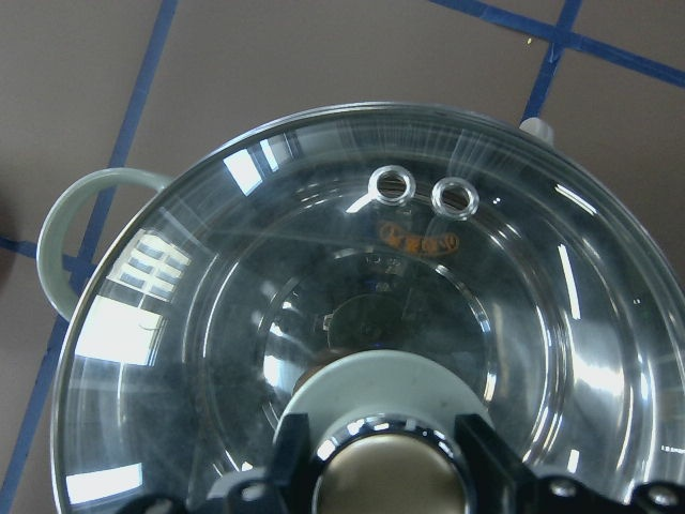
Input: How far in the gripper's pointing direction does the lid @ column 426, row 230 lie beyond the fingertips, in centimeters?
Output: 8.0 cm along the approach axis.
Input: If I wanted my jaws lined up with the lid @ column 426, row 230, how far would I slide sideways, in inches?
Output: About 1.0 in to the right.
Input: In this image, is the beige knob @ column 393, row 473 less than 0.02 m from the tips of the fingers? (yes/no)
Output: No.
